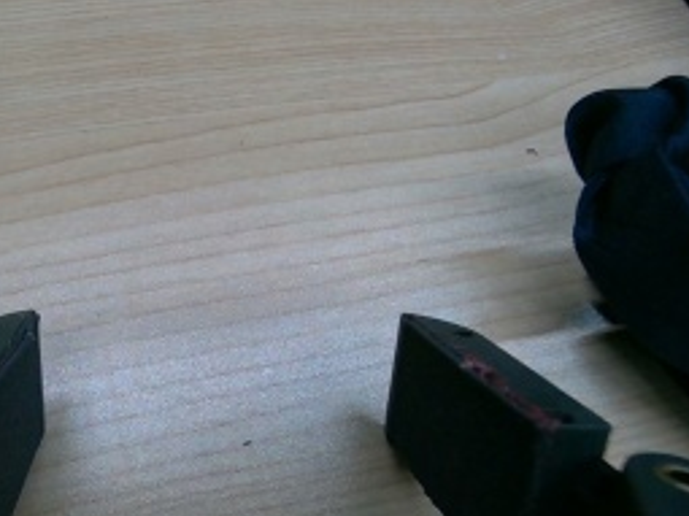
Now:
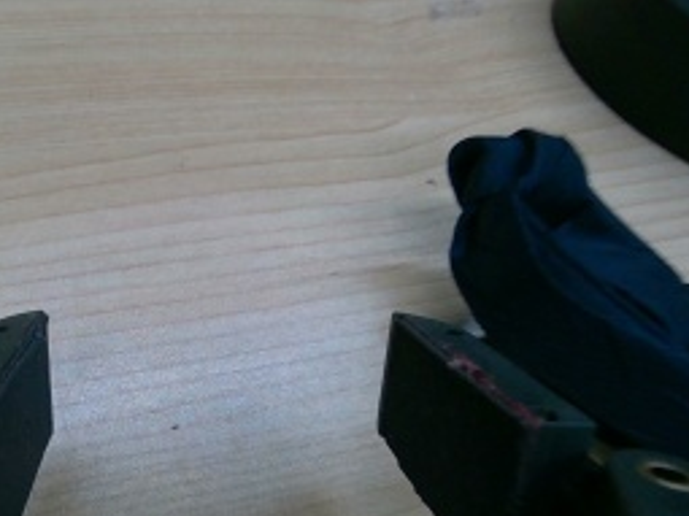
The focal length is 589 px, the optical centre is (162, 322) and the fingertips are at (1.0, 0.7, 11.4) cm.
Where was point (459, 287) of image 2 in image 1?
[587, 271]
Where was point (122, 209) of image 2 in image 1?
[178, 194]
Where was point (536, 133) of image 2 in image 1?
out of view
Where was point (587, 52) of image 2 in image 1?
out of view
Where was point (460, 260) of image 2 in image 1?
[588, 239]
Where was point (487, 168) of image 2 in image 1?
[622, 128]
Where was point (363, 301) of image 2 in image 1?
[459, 291]
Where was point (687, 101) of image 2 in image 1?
out of view
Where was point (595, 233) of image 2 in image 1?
out of view
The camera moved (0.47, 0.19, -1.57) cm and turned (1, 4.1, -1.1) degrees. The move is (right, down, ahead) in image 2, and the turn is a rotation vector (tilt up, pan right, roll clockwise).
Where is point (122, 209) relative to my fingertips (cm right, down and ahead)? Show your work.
Match in image 1: (178, 194)
Lens distortion: small
With the camera's turn undone = (178, 194) rotated by (-1, -4.1, 1.1) degrees = (138, 205)
Shift in x = 138 - 122 = 16 px
Pixels from centre = 138 - 162 = -24 px
Depth = (focal length * move right - pixels from centre * move ahead) / shift = (589 * 0.47 - (-24) * (-1.57)) / 16 = (276.83 - 37.68) / 16 = 239.15 / 16 = 14.9 cm
Right of the camera = (x - centre x) * depth / focal length = (122 - 162) * 14.9 / 589 = -1.0 cm
Down from the camera = (y - centre y) * depth / focal length = (209 - 322) * 14.9 / 589 = -2.9 cm
Offset = (right, down, depth) - fingertips = (-1.0, -2.9, 14.9) - (1.0, 0.7, 11.4) = (-2.0, -3.6, 3.5) cm
Would the fingertips close on that exact spot? no
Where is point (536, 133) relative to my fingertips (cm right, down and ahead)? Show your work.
Match in image 1: out of view, so can't triangulate
Estimated depth ≈ 11.9 cm
Right of the camera = (x - centre x) * depth / focal length = (536 - 162) * 11.9 / 589 = 7.6 cm
Down from the camera = (y - centre y) * depth / focal length = (133 - 322) * 11.9 / 589 = -3.8 cm
Offset = (right, down, depth) - fingertips = (7.6, -3.8, 11.9) - (1.0, 0.7, 11.4) = (6.6, -4.5, 0.5) cm
Would the fingertips close on that exact spot? no
